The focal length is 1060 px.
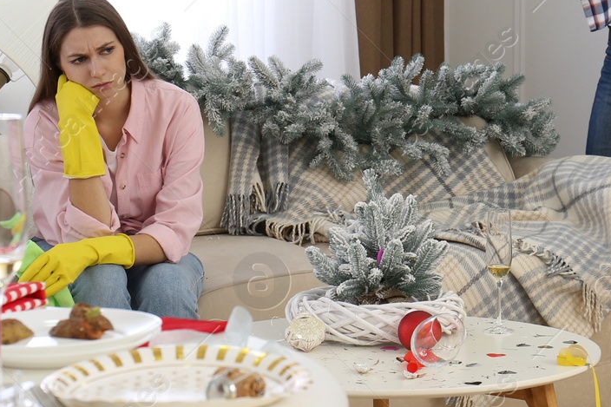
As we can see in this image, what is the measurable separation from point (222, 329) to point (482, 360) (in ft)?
1.52

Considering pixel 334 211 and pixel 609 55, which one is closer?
pixel 334 211

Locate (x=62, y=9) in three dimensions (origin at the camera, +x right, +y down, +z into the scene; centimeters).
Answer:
(-45, -37, 205)

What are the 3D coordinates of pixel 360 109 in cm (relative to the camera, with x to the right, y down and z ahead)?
(14, -24, 273)

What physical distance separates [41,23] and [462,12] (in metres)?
2.30

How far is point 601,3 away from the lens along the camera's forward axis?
10.2 feet

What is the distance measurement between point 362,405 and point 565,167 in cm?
89

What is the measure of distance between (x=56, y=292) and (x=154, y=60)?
98 centimetres

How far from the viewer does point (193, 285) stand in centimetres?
213

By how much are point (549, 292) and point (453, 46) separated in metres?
1.99

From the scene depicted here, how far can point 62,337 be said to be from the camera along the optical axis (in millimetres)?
1081

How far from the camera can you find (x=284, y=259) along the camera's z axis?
93.7 inches

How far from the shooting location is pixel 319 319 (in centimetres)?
157

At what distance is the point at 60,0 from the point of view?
6.80 ft

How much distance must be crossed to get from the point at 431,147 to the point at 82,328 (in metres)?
1.75

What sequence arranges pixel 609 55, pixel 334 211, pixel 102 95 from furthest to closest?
pixel 609 55 → pixel 334 211 → pixel 102 95

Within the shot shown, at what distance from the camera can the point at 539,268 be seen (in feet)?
7.56

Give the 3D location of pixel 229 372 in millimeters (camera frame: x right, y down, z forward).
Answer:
(-61, 139, 915)

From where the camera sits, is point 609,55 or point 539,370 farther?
point 609,55

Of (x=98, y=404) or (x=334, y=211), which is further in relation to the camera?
(x=334, y=211)

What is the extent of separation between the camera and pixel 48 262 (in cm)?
186

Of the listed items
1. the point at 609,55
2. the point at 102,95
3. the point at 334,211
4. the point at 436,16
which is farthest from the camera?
the point at 436,16

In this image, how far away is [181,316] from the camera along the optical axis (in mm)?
2082
